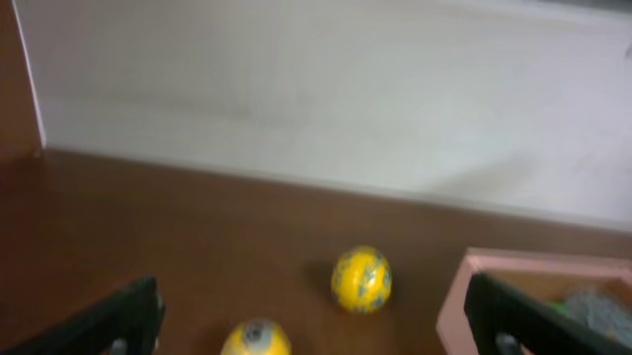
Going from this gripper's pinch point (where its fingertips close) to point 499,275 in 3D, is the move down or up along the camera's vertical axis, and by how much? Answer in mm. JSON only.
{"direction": "down", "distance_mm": 68}

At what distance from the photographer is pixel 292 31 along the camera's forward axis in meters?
0.536

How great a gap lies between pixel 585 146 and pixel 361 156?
1.373 ft

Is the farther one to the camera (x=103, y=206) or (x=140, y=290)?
(x=103, y=206)

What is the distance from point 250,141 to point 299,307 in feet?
1.154

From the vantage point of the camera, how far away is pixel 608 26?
51.6 cm

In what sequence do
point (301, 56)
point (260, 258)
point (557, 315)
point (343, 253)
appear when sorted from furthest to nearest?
point (301, 56), point (343, 253), point (260, 258), point (557, 315)

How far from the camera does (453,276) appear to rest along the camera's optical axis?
44.9 cm

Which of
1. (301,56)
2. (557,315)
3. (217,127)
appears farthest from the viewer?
(217,127)

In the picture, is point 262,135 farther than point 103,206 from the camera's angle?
Yes

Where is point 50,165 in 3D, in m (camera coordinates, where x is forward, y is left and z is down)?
(0.575, 0.483, -0.024)

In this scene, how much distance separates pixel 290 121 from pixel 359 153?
0.475 feet

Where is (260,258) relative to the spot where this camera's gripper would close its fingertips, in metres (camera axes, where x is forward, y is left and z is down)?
(0.333, 0.075, 0.074)

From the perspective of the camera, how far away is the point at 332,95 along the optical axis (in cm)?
57.6

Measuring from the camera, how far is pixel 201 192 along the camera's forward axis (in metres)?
0.564

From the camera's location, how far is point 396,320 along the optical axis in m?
0.363

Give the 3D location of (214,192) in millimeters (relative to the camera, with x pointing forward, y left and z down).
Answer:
(570, 182, 26)

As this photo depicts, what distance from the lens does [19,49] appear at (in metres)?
0.564

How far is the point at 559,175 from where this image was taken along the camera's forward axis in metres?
0.621

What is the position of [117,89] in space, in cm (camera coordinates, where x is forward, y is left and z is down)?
(58.8, 37.0, -16.5)

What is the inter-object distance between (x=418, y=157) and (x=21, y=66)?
0.745m

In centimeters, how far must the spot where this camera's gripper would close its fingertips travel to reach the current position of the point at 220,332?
27.1

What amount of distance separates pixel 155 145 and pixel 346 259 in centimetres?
46.7

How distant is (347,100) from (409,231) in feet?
0.837

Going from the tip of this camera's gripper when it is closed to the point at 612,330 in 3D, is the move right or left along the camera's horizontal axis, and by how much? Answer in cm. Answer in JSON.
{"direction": "right", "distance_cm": 28.3}

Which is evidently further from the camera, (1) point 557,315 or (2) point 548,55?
(2) point 548,55

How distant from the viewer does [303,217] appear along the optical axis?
53.6 centimetres
